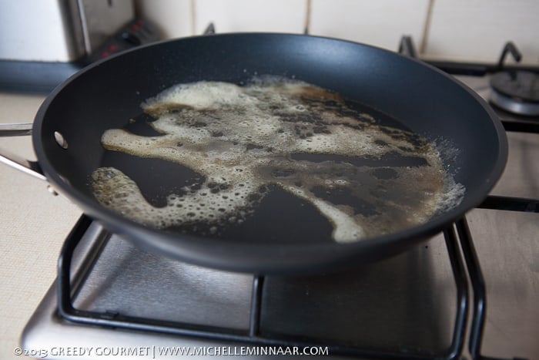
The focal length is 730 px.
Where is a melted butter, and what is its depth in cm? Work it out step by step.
Pixel: (283, 158)
Edge pixels: (102, 139), (462, 189)
Size in pixels = sqrt((462 - 102)**2 + (189 - 139)**2) = 363 px
Physical size ~ 21.0 cm
Distance = focal length * physical size / size in pixels = 730 * 21.0 / 363 = 42.2 cm
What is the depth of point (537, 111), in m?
0.471
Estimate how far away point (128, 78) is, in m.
0.455
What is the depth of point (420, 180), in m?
0.407
